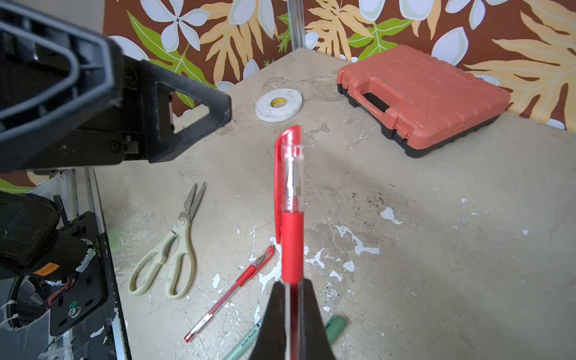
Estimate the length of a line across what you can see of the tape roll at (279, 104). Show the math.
Physical span ~ 12.1 cm
Edges: (256, 113), (301, 97)
Apparent span = sqrt((301 - 256)**2 + (113 - 97)**2) = 48 px
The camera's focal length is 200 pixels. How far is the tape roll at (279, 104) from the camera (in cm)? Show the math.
Distance = focal length * physical span / apparent span = 200 * 12.1 / 48 = 50.4 cm
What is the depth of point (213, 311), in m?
0.267
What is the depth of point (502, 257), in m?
0.252
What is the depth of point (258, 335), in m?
0.065
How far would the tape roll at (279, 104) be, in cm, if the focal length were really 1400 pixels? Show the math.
Distance = focal length * physical span / apparent span = 1400 * 12.1 / 48 = 352.9 cm
